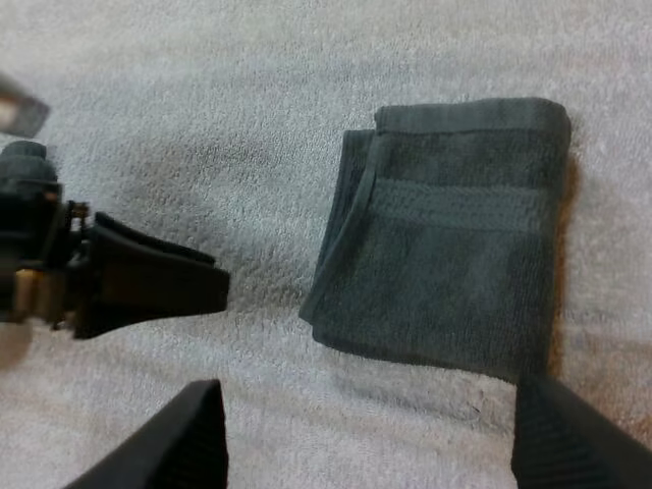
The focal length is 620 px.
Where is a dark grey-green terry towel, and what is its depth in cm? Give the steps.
Location: (433, 275)
Opposite edges: (418, 363), (462, 104)
Size in pixels = √((462 - 418)² + (363 - 104)²) = 263 px
Actual size ≈ 15.5 cm
Distance = focal length × actual size / size in pixels = 620 × 15.5 / 263 = 36.5 cm
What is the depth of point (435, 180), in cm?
36.6
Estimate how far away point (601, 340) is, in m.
0.329
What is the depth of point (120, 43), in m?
0.552
